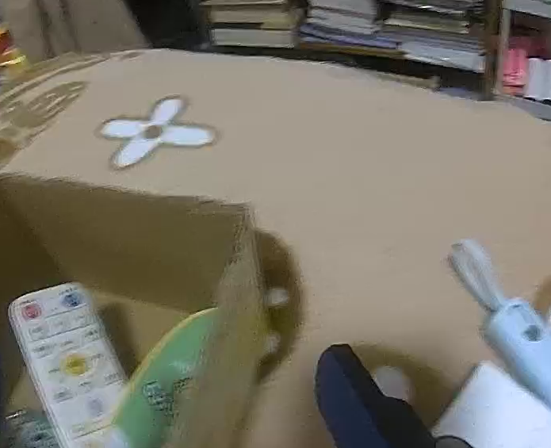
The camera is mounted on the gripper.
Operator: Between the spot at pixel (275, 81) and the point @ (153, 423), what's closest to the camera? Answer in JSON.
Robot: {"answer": "point @ (153, 423)"}
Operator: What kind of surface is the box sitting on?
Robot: A tan surface with a floral pattern.
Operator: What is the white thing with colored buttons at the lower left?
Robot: It is a remote control.
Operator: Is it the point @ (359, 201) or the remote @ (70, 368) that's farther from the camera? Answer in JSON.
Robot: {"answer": "point @ (359, 201)"}
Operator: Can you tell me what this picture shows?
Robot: An open cardboard box holding a white remote and a green item with a yellow edge sits on a tan patterned surface, with a light blue object with a strap off to the right and stacks of papers or books behind.
